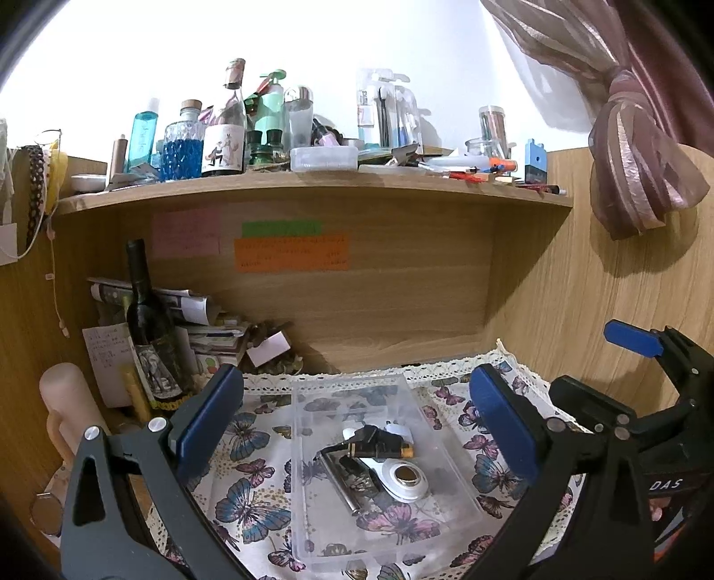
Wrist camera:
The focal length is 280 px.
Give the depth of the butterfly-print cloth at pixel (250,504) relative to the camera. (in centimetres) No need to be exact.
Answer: 22
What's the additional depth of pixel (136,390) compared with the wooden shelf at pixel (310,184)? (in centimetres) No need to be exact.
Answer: 6
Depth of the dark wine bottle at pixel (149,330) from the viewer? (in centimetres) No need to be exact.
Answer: 28
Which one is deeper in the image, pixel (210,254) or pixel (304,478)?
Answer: pixel (210,254)
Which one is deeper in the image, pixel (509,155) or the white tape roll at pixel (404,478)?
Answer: pixel (509,155)
